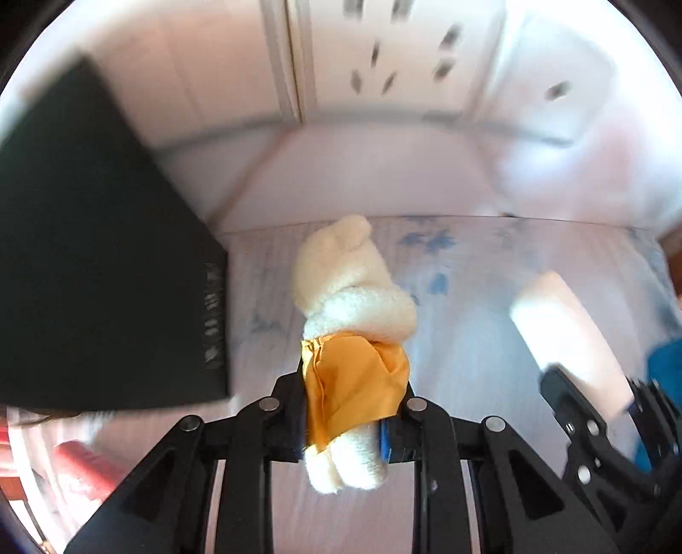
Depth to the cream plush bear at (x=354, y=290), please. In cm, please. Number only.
9.7
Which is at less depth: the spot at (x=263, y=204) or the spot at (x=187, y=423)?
spot at (x=187, y=423)
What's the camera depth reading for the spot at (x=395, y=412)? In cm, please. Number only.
7.5
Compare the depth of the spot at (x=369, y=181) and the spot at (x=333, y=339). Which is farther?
spot at (x=369, y=181)
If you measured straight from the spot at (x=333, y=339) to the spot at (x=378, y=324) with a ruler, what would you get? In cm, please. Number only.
1.7
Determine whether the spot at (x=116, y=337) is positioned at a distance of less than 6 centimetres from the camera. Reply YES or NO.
NO
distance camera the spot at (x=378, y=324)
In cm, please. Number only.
9.3
